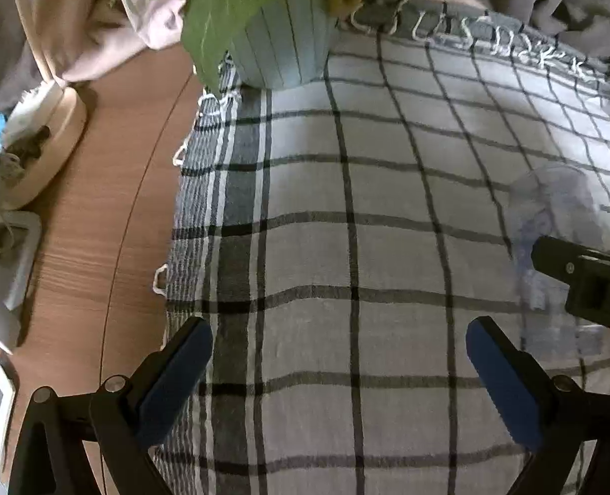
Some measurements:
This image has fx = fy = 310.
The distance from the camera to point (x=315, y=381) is 170 millimeters.
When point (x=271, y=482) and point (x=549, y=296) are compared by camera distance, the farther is point (x=549, y=296).
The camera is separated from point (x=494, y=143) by 234 millimeters.
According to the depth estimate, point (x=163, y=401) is 75 millimeters from the camera.
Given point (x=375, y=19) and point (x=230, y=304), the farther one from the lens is point (x=375, y=19).
